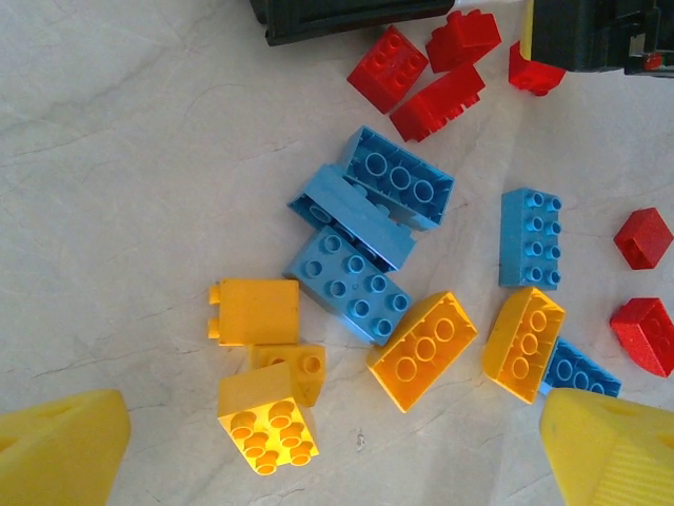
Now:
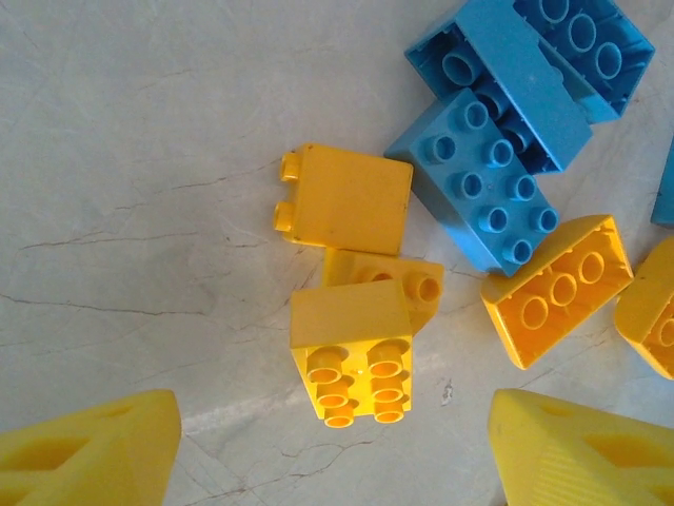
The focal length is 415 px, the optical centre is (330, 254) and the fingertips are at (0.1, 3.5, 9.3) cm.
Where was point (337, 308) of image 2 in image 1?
[248, 386]
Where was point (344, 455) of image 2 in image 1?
[285, 503]
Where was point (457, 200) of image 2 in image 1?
[333, 299]
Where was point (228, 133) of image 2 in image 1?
[170, 278]
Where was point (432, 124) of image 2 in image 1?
[306, 252]
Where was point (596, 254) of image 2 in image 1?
[446, 319]
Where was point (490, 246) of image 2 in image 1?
[362, 326]
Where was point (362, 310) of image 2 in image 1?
[263, 385]
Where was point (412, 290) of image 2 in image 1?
[302, 366]
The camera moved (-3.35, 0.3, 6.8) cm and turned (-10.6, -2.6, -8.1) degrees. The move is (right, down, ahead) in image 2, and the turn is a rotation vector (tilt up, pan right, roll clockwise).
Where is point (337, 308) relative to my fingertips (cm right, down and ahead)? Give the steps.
In image 1: (248, 386)
Lens distortion: small
Without the rotation = (248, 386) rotated by (10.6, 2.6, 8.1) degrees = (258, 294)
Parallax in x = 258 − 337 = -79 px
Pixels from centre = 258 − 330 = -72 px
Depth = (focal length × move right − pixels from centre × move ahead) / parallax = (415 × (-3.35) − (-72) × 6.8) / (-79) = (-1390.25 − (-489.6)) / (-79) = -900.65 / (-79) = 11.4 cm
Right of the camera = (x − centre x) × depth / focal length = (337 − 330) × 11.4 / 415 = 0.2 cm
Down from the camera = (y − centre y) × depth / focal length = (308 − 254) × 11.4 / 415 = 1.5 cm
Offset = (right, down, depth) − fingertips = (0.2, 1.5, 11.4) − (0.1, 3.5, 9.3) = (0.1, -2.0, 2.1) cm
Between the fingers? no
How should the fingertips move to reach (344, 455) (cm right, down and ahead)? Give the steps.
In image 1: (285, 503)
Lens distortion: small
Without the rotation = (285, 503) rotated by (10.6, 2.6, 8.1) degrees = (281, 401)
Parallax in x = 281 − 344 = -63 px
Pixels from centre = 281 − 330 = -49 px
Depth = (focal length × move right − pixels from centre × move ahead) / parallax = (415 × (-3.35) − (-49) × 6.8) / (-63) = (-1390.25 − (-333.2)) / (-63) = -1057.05 / (-63) = 16.8 cm
Right of the camera = (x − centre x) × depth / focal length = (344 − 330) × 16.8 / 415 = 0.6 cm
Down from the camera = (y − centre y) × depth / focal length = (455 − 254) × 16.8 / 415 = 8.1 cm
Offset = (right, down, depth) − fingertips = (0.6, 8.1, 16.8) − (0.1, 3.5, 9.3) = (0.5, 4.6, 7.5) cm
Between the fingers? no
